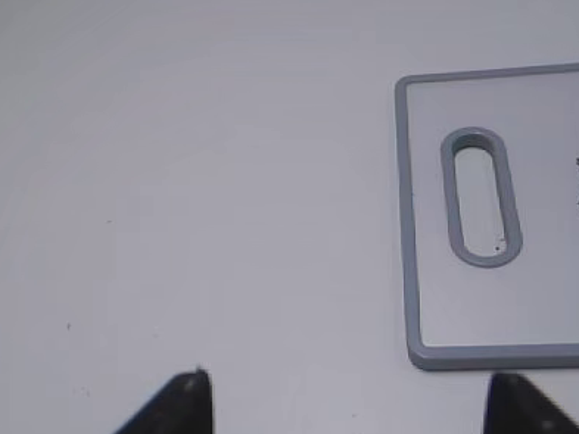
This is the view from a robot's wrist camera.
open gripper how much for the grey slot handle near (461,139)? Use centimetres. Return JSON. -> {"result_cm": 4.0}
